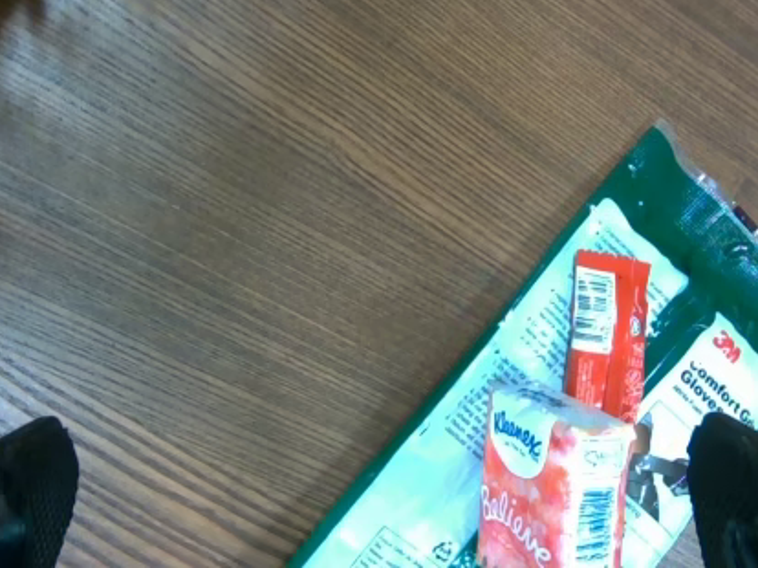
Q1. Sideways adjustment for the package at <557, 442>? Use centimeters. Digits only. Count right as positive.
A1. +5.5

Q2. How much more must the gripper move forward for its fingers to be level with the package at <557, 442>? Use centimeters. Digits only.
A2. 7.1

Q3. Does the direction the gripper faces take it within 5 cm of the red packet at <610, 308>?
A3. No

Q4. Distance the end effector must still advance to draw even with the red packet at <610, 308>? Use centimeters. Digits only.
A4. 12.4

